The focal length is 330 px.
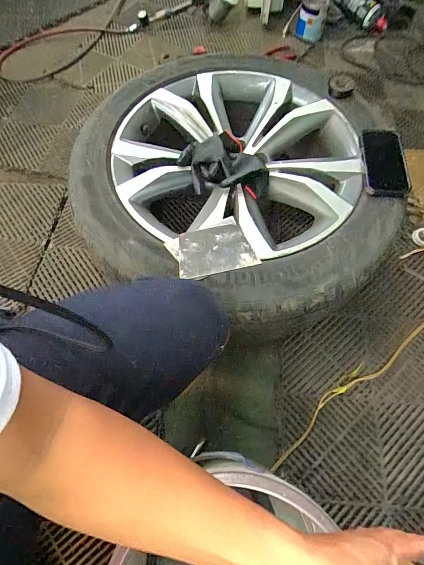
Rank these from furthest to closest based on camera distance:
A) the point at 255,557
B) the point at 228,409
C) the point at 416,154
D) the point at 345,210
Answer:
1. the point at 416,154
2. the point at 228,409
3. the point at 345,210
4. the point at 255,557

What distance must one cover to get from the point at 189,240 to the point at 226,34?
115.3 cm

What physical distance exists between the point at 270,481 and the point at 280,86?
80.5cm

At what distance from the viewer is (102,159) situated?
0.69 metres

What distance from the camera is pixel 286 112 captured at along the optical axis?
0.77 meters

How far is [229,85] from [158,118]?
0.642ft

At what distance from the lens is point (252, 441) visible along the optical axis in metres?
0.69

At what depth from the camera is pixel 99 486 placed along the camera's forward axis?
0.26 m

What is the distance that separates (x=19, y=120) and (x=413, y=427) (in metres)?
1.40

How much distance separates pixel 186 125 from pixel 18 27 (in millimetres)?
909

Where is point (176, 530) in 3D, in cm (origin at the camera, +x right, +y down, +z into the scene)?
(-2.9, 19.9, 26.3)

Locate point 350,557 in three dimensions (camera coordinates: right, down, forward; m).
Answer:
(0.112, 0.223, 0.267)

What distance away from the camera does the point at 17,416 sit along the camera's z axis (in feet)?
0.83

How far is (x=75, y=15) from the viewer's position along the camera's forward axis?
126.3cm

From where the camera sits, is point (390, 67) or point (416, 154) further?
point (390, 67)

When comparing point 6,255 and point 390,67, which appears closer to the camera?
point 6,255

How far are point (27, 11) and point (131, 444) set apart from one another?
6.116 ft

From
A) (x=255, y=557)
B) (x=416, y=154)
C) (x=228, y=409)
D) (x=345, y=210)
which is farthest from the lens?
(x=416, y=154)

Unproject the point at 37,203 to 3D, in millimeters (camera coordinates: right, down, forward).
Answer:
(-499, -227, 943)

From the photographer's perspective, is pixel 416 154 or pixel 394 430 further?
pixel 416 154

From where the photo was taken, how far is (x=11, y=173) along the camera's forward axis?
998 mm

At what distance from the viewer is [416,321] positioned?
80.1cm

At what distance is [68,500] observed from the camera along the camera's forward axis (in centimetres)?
25.6
